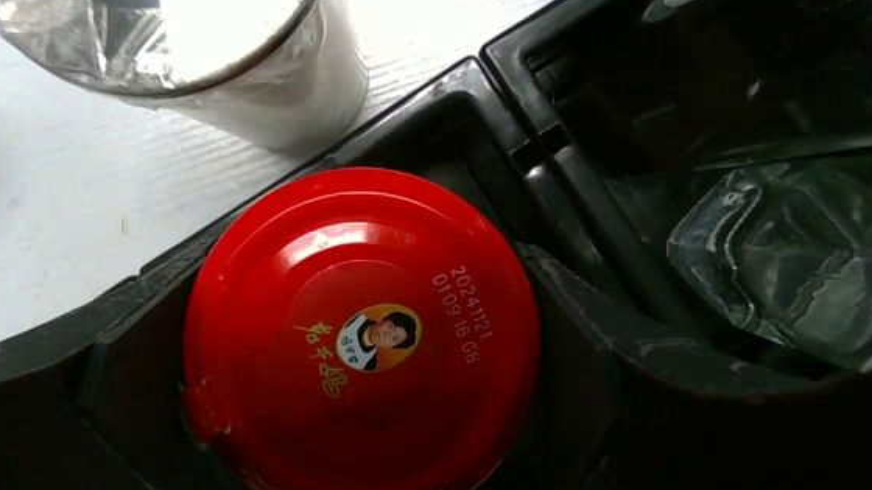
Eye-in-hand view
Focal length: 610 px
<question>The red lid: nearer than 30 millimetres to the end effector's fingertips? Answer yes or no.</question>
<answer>No.</answer>
